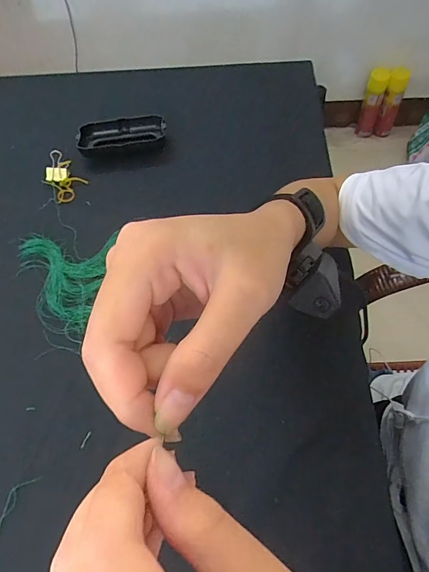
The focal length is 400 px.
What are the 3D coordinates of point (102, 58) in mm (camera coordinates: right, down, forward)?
(-335, -681, 1181)

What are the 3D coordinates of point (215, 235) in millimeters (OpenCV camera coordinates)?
(1, -20, 154)

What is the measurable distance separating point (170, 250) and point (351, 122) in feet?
4.501

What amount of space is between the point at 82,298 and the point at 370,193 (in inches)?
11.36

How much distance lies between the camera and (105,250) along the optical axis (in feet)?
1.416

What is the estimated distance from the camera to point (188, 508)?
11.1 centimetres

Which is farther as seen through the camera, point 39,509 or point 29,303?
point 29,303

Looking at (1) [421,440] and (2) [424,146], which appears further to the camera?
(2) [424,146]

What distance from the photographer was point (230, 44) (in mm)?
1163

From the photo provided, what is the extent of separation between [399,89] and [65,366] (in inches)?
52.95

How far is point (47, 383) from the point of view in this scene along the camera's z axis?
0.358 metres

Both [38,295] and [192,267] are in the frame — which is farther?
[38,295]

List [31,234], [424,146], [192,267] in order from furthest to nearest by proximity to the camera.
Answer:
[424,146] > [31,234] > [192,267]

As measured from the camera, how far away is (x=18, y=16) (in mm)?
1106

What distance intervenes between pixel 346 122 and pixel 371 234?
1142mm

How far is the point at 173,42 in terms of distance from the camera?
113.1cm

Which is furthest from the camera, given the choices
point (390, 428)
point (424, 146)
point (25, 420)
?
point (424, 146)

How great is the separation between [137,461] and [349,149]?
1457 millimetres

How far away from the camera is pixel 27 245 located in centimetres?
44.5

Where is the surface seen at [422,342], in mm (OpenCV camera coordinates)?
(488, 133, 926)

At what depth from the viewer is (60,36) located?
1.136m

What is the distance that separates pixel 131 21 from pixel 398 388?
112.0 cm

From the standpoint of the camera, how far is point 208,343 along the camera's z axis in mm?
135
